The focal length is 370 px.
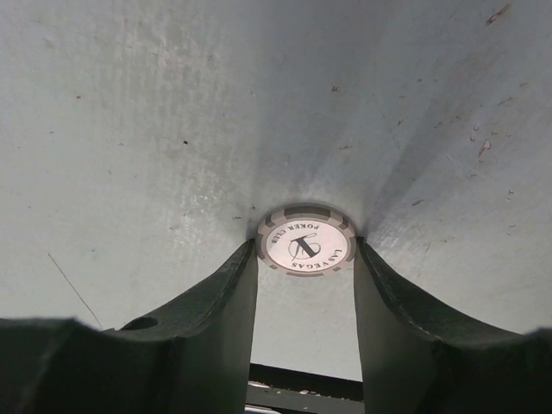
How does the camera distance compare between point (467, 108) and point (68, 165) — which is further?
point (68, 165)

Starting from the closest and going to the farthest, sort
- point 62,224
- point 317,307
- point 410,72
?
1. point 410,72
2. point 62,224
3. point 317,307

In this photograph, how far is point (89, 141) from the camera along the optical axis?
12.1cm

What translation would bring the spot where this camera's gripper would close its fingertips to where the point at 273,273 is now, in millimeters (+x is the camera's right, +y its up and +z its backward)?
(-13, -13, -16)

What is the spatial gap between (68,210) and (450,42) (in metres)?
0.139

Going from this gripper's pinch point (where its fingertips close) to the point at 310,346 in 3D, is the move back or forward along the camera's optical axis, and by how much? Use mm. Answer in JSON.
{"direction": "forward", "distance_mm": 65}

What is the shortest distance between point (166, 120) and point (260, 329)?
13.2cm

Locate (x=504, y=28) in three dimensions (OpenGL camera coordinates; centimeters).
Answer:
(5.6, 4.3, -8.5)

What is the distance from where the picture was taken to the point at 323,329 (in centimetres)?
19.9

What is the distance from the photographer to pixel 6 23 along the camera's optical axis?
0.097 metres

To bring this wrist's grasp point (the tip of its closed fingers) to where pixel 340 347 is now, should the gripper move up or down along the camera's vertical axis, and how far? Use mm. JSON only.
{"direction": "down", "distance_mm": 64}

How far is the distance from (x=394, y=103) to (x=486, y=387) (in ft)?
0.262

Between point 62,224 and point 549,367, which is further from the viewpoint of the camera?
point 62,224

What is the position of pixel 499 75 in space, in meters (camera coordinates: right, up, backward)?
(0.060, 0.035, -0.093)

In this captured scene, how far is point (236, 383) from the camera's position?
9.3 centimetres

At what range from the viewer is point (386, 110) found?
0.341 feet

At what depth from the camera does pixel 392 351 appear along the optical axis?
0.238 feet

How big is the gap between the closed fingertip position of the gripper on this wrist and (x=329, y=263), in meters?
0.011

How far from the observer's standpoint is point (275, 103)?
0.346ft

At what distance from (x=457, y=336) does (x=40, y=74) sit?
12.0cm

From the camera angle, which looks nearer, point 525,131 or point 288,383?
point 525,131

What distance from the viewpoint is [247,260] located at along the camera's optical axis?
4.81 inches

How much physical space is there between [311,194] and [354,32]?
56 millimetres

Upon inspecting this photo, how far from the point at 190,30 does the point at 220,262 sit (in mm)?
95

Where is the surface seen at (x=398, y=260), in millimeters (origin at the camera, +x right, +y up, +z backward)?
(51, -22, -151)

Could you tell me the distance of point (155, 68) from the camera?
10.2cm

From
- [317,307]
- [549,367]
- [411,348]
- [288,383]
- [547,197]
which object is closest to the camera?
[549,367]
